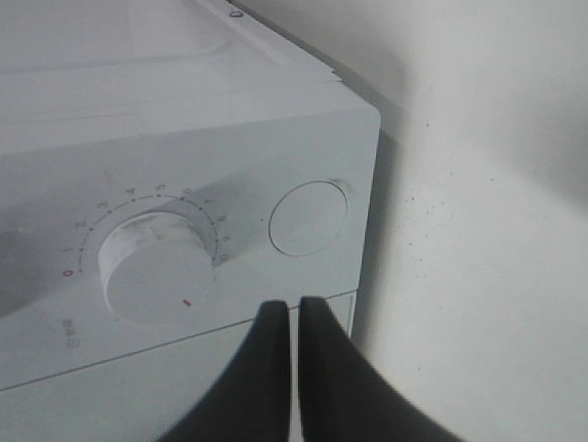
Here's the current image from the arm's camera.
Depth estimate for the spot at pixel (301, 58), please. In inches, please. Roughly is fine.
The spot at pixel (301, 58) appears at a camera distance of 10 in.
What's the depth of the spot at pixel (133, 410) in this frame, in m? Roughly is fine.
Looking through the camera, the spot at pixel (133, 410) is about 0.22 m away.
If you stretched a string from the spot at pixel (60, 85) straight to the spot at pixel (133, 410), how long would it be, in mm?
Taking depth into account, the spot at pixel (60, 85) and the spot at pixel (133, 410) are 137 mm apart.
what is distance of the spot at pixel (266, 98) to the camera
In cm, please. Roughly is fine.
The spot at pixel (266, 98) appears at a camera distance of 19 cm.
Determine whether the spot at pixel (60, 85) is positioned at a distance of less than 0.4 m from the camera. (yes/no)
Yes
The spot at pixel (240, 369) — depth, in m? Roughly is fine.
The distance from the camera to the spot at pixel (240, 369) is 0.09 m.
